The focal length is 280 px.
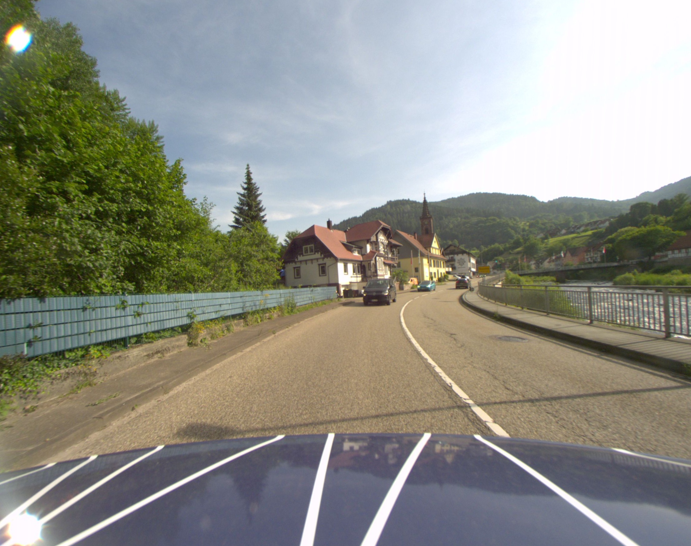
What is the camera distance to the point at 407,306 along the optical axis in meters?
19.6

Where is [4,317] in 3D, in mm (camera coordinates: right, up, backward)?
(-4235, -552, -3289)

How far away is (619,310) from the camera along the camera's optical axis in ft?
26.7

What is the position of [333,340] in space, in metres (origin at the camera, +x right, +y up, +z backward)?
(-0.37, -2.06, -8.51)

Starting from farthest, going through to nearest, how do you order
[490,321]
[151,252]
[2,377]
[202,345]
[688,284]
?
[688,284]
[490,321]
[202,345]
[151,252]
[2,377]

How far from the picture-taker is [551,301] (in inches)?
455

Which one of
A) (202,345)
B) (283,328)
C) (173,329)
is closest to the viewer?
(173,329)

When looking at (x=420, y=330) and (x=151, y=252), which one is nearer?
(x=151, y=252)

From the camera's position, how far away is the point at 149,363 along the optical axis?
17.8 ft

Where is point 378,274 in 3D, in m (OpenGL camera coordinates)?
(4.58, -0.26, -40.38)

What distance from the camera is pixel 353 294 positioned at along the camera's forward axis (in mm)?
32999

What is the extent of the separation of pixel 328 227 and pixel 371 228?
21.2 feet

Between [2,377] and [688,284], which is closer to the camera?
[2,377]

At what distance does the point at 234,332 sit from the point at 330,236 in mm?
30139

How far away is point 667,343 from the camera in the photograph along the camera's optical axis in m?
6.84

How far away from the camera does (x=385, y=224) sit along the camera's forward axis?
43.6 metres

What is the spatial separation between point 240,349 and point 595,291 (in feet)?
34.6

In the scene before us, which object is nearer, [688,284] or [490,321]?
[490,321]

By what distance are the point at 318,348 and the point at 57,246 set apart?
18.1 ft

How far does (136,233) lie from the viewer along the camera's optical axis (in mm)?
6212

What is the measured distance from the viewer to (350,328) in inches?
419

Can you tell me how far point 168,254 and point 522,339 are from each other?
10371 mm

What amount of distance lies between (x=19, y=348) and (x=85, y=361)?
97cm
